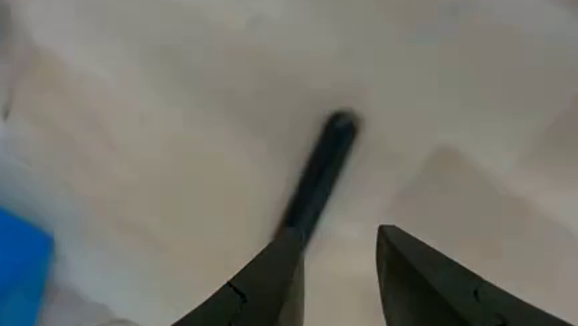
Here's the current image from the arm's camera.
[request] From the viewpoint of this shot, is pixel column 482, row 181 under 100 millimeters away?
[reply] no
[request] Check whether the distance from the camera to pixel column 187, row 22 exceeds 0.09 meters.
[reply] yes
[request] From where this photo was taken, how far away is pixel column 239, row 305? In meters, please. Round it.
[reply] ~0.07 meters
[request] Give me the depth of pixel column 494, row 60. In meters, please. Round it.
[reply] ~0.11 meters
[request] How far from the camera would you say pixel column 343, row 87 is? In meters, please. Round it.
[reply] ~0.12 meters
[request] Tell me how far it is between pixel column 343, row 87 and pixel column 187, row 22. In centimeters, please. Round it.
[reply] ~5 centimeters
